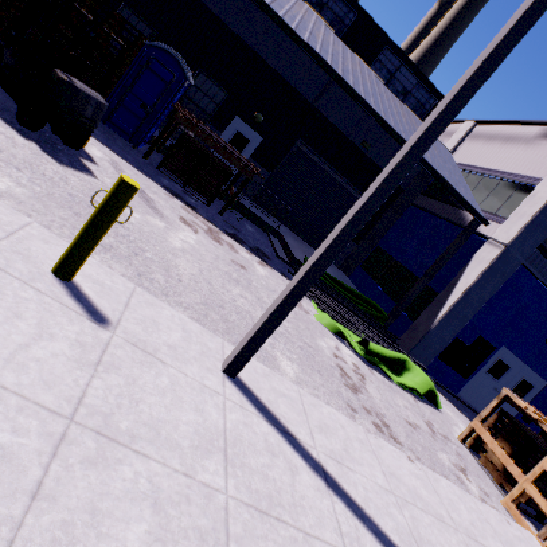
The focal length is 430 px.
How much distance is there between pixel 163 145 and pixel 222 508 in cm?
1418

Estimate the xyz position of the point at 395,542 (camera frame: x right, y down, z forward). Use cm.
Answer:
(129, 278, 447)

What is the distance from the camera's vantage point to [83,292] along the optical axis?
445 cm

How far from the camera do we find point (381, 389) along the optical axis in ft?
31.6

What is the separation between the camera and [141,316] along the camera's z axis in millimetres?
4819

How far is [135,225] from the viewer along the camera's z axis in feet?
24.9

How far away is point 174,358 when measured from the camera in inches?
179

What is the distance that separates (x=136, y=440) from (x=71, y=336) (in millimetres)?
1092

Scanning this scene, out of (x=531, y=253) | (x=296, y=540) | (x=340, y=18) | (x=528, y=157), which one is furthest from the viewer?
(x=340, y=18)

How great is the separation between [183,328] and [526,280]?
13485mm

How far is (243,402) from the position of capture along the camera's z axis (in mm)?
4758

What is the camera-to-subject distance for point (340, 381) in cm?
815

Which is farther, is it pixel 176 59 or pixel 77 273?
pixel 176 59

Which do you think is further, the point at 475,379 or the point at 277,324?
the point at 475,379

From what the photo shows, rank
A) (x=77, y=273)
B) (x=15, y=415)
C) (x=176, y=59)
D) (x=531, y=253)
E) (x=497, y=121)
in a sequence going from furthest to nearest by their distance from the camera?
(x=497, y=121) → (x=531, y=253) → (x=176, y=59) → (x=77, y=273) → (x=15, y=415)

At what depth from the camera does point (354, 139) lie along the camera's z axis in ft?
63.3

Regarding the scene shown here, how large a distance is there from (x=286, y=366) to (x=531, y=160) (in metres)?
13.9

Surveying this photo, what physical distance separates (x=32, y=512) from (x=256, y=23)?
740 inches

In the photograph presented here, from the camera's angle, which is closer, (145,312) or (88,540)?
(88,540)

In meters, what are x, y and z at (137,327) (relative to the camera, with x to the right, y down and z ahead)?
(-1.39, 0.55, 4.58)

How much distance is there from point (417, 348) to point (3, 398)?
13620mm

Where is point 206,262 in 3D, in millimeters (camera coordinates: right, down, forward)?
(-1293, -229, 8582)

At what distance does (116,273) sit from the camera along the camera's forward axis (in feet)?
17.2
